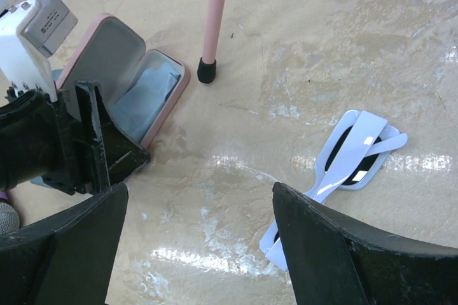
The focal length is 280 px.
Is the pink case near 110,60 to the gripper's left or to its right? left
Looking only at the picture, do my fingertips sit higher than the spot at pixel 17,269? yes
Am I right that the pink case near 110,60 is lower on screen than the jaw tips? no
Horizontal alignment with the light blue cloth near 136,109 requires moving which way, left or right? left
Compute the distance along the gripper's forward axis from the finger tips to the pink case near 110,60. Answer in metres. 0.214 m
